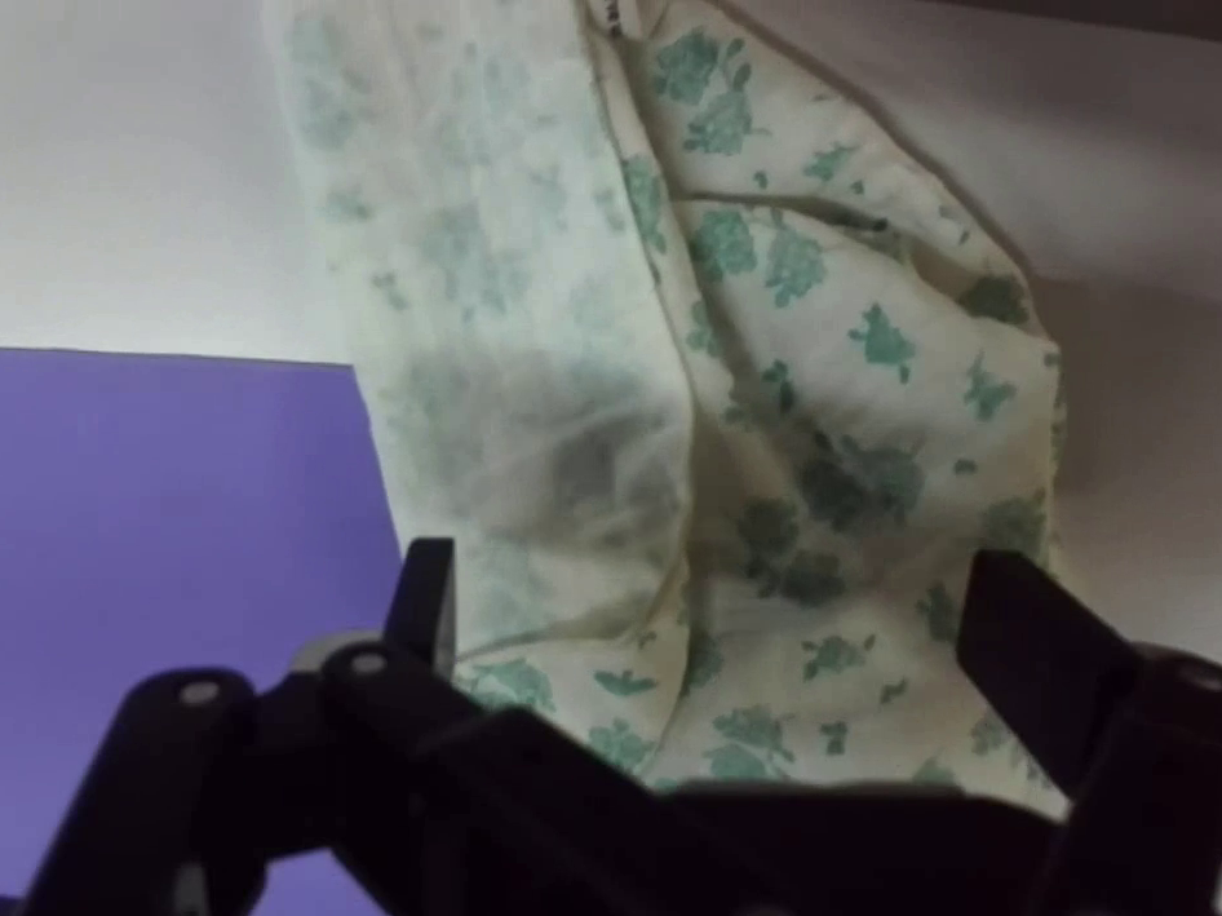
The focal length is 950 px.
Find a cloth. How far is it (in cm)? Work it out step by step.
Location: (707, 359)
Opposite edges: (367, 403), (1059, 403)
Size in the image = 1059 - 367 = 692 px
True size ≈ 13.1 cm
Depth = focal length · true size / size in the image = 950 · 13.1 / 692 = 18.0 cm
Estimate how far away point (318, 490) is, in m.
0.21
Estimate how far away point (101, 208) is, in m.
0.21
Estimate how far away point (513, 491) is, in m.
0.19
